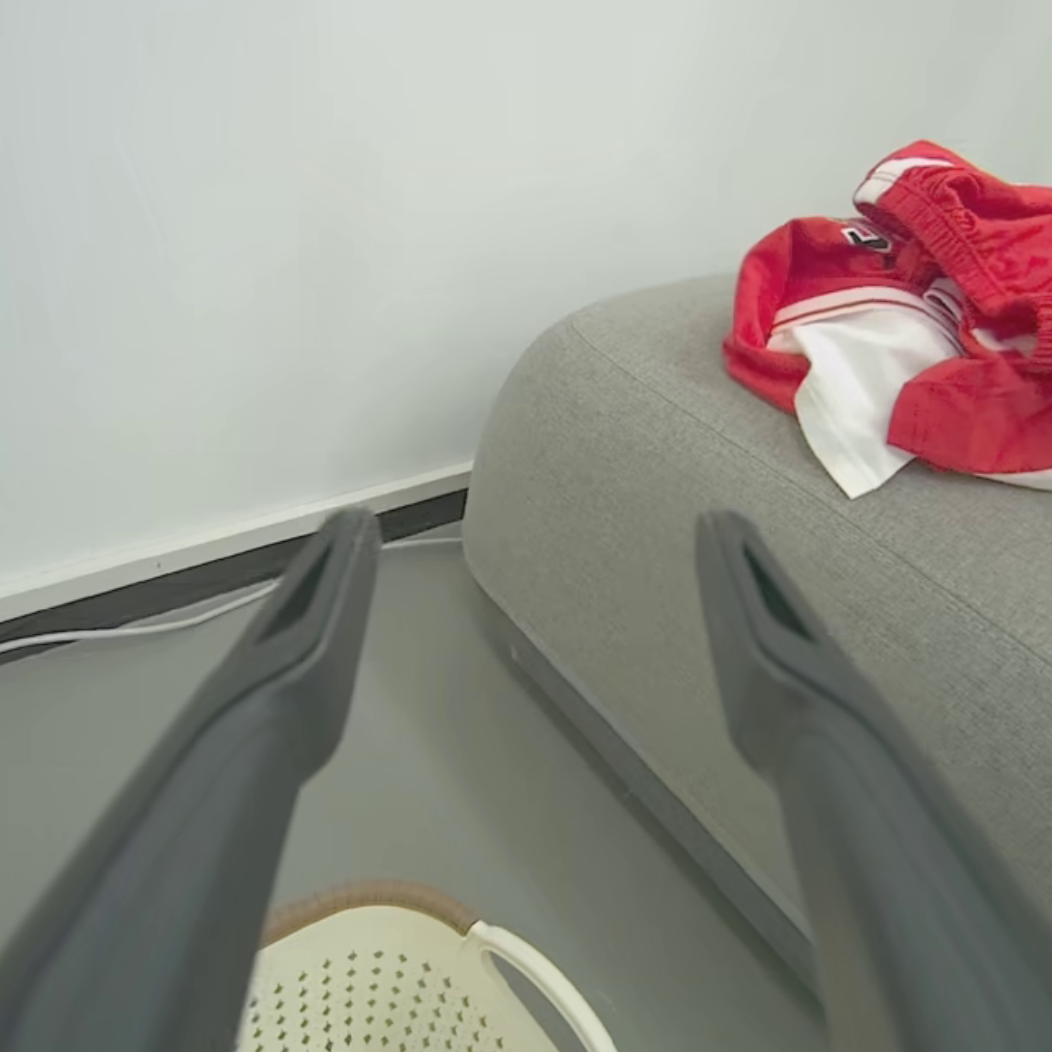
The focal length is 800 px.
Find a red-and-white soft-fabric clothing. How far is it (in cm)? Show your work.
Position in the image: (961, 324)
Endpoints: (967, 473), (969, 164)
Size in the image = √((969 − 967)² + (473 − 164)²) = 309 px
True size ≈ 15.4 cm
Depth = focal length × true size / size in the image = 800 × 15.4 / 309 = 39.9 cm
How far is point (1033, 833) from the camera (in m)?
0.316
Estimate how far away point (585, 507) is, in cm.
48.1
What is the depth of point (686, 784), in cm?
46.2
